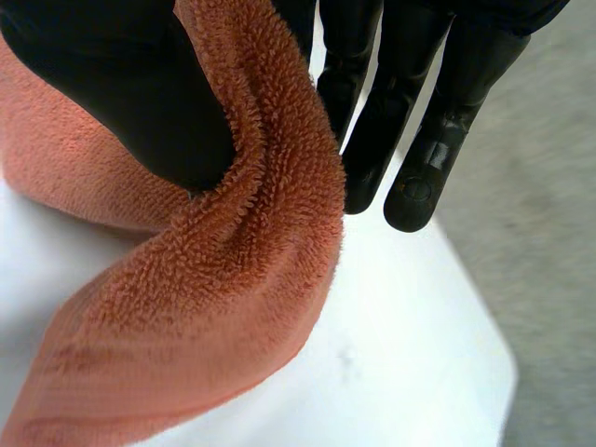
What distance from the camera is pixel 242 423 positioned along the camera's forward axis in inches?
11.08

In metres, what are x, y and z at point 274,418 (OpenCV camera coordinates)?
(-0.017, 0.163, 0.299)

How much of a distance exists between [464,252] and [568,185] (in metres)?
0.192

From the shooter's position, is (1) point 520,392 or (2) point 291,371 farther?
(1) point 520,392

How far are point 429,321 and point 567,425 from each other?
0.365m

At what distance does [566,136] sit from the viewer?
20.75 inches

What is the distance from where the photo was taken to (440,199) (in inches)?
26.21

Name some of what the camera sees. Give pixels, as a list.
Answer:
- towel (213, 307)

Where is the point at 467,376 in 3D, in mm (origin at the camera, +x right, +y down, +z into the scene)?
(244, 221, 515)

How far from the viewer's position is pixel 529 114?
0.548 metres

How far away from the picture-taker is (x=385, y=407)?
15.08 inches

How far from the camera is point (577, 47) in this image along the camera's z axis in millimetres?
496

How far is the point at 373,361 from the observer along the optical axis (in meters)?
0.402

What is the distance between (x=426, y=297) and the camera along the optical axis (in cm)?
53.4

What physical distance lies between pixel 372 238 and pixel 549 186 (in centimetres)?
29.8

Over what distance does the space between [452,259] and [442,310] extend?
0.136 meters

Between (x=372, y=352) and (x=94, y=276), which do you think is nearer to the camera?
(x=94, y=276)

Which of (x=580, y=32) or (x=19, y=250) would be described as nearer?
(x=19, y=250)
